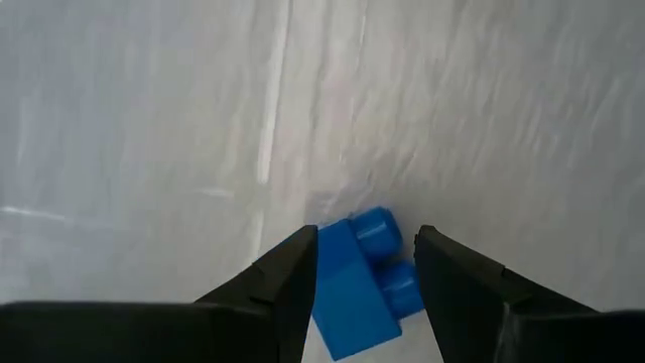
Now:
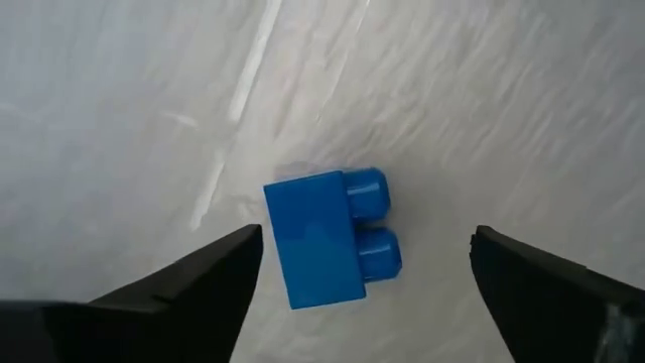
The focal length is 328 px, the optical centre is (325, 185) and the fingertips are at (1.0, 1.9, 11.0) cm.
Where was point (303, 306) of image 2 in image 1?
[344, 355]
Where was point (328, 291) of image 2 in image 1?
[363, 336]
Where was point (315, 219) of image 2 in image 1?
[338, 266]
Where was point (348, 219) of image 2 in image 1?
[364, 262]
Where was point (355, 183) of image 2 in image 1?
[364, 224]
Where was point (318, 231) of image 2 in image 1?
[340, 278]
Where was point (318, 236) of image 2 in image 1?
[341, 282]
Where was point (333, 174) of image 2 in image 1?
[342, 223]
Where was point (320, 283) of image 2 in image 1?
[353, 329]
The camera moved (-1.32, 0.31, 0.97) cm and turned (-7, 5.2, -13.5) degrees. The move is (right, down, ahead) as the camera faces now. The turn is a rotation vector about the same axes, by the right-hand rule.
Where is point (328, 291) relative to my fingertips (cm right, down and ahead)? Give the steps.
Match in image 1: (363, 336)
Lens distortion: small
With the camera's turn undone = (363, 336) rotated by (7, -5.2, 13.5) degrees = (302, 291)
Disparity in x = 302 - 328 = -26 px
Pixels from centre = 302 - 325 = -23 px
Depth = (focal length · move right - pixels from centre · move ahead) / disparity = (328 · (-1.32) - (-23) · 0.97) / (-26) = (-432.96 - (-22.31)) / (-26) = -410.65 / (-26) = 15.8 cm
Right of the camera = (x - centre x) · depth / focal length = (328 - 325) · 15.8 / 328 = 0.1 cm
Down from the camera = (y - centre y) · depth / focal length = (291 - 185) · 15.8 / 328 = 5.1 cm
From the fingertips = (right, down, depth) - fingertips = (0.1, 5.1, 15.8) - (1.0, 1.9, 11.0) = (-0.9, 3.2, 4.8) cm
Between the fingers? no
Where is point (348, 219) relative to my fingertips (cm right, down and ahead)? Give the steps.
Match in image 1: (364, 262)
Lens distortion: small
With the camera's turn undone = (364, 262) rotated by (7, -5.2, 13.5) degrees = (320, 224)
Disparity in x = 320 - 348 = -28 px
Pixels from centre = 320 - 325 = -5 px
Depth = (focal length · move right - pixels from centre · move ahead) / disparity = (328 · (-1.32) - (-5) · 0.97) / (-28) = (-432.96 - (-4.85)) / (-28) = -428.11 / (-28) = 15.3 cm
Right of the camera = (x - centre x) · depth / focal length = (348 - 325) · 15.3 / 328 = 1.1 cm
Down from the camera = (y - centre y) · depth / focal length = (219 - 185) · 15.3 / 328 = 1.6 cm
From the fingertips = (right, down, depth) - fingertips = (1.1, 1.6, 15.3) - (1.0, 1.9, 11.0) = (0.1, -0.3, 4.3) cm
Between the fingers? no
